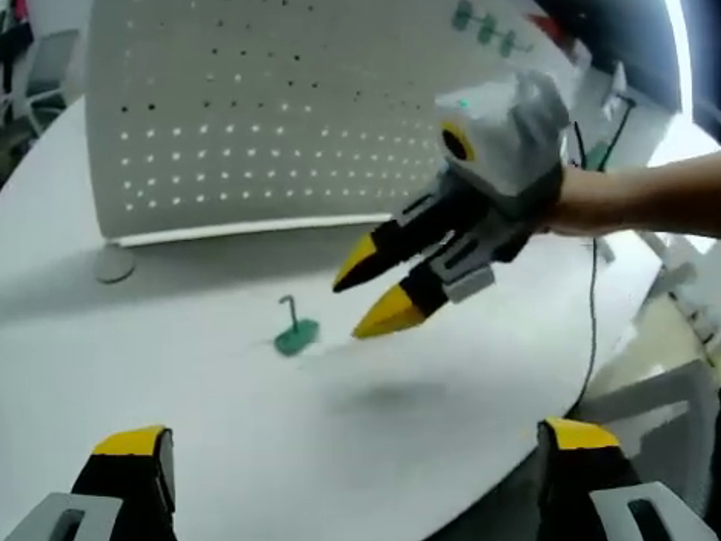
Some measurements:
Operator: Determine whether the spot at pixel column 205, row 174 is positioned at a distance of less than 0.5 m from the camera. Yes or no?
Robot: yes
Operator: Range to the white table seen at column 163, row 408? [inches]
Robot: 7.6 in
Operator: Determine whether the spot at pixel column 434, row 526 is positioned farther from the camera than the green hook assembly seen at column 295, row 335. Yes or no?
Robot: no
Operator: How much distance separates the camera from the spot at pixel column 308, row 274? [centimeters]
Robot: 34.8 cm
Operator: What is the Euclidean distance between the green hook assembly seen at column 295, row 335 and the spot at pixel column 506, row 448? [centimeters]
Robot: 22.2 cm
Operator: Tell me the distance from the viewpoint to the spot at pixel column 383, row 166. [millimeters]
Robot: 410 mm
